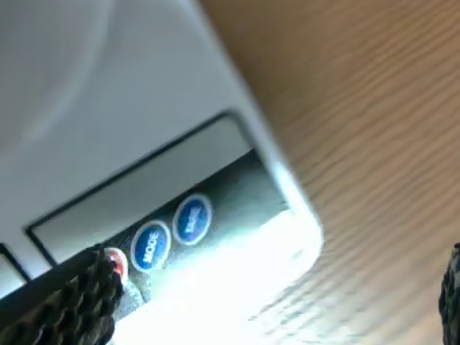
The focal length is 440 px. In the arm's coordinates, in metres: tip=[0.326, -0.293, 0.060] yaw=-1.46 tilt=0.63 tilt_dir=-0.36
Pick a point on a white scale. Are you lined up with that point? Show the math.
White scale: pixel (54, 109)
Where the gripper would land, going straight down: (235, 243)
Gap right in the image ≈ -0.052 m
Gap up in the image ≈ 0.039 m
Image right, in the arm's axes = (cos(yaw), sin(yaw)) = (cos(-1.46), sin(-1.46)) = (0.111, -0.994)
Image up, in the arm's axes = (-sin(yaw), cos(yaw)) = (0.994, 0.111)
Move = gap right · image right + gap up · image up = -0.052 · (0.111, -0.994) + 0.039 · (0.994, 0.111) = (0.033, 0.056) m
New position = tip + move = (0.326, -0.293) + (0.033, 0.056) = (0.359, -0.237) m
Distance to move = √(0.033² + 0.056²) = 0.065 m
Lined up (within 0.02 m)? 0.065 ≥ 0.02, so no
